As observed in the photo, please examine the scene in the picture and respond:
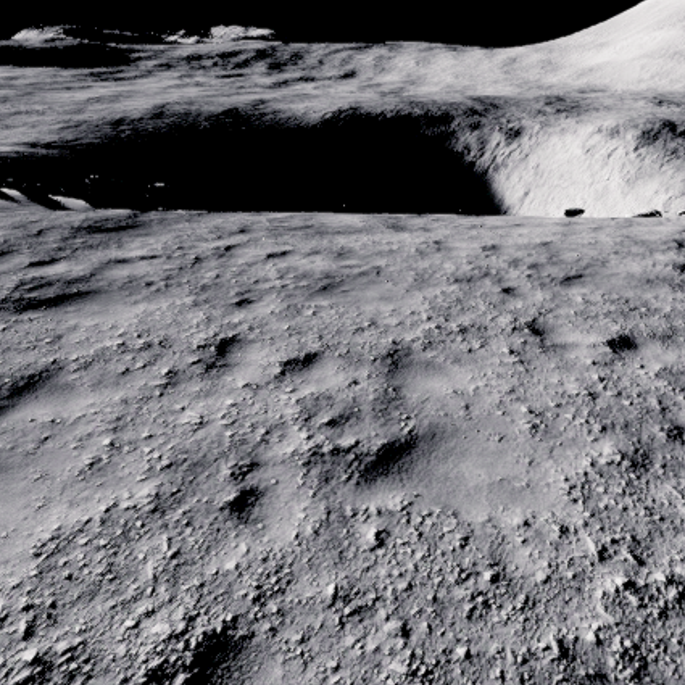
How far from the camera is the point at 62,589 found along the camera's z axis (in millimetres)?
3269

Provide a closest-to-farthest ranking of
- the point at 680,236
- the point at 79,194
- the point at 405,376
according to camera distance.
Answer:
the point at 405,376 → the point at 680,236 → the point at 79,194

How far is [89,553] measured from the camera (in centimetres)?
353

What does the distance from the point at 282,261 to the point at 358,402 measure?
15.2ft

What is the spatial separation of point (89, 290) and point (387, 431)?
5.53 meters

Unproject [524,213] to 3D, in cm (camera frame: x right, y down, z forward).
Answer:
(2570, -1786, 7586)

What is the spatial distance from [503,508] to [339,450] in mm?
1483

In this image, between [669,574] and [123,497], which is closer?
[669,574]

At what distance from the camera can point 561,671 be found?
2895 millimetres

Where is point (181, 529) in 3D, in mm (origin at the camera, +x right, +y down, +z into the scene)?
(-1224, 1427, 3761)

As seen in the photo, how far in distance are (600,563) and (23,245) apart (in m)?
10.7

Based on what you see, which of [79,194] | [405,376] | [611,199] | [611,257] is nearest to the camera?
[405,376]

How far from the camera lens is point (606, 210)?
68.6 metres

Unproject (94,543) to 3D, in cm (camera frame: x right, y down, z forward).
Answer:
(-182, 149, 361)

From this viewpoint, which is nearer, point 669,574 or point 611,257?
point 669,574

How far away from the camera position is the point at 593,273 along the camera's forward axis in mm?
9128

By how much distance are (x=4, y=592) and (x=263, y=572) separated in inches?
67.7

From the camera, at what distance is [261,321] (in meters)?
7.08

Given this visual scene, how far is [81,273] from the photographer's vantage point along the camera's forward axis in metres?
8.63

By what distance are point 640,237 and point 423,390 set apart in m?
8.25

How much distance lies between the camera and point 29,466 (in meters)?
4.34

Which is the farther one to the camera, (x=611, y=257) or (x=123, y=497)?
(x=611, y=257)

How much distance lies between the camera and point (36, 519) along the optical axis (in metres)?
3.80
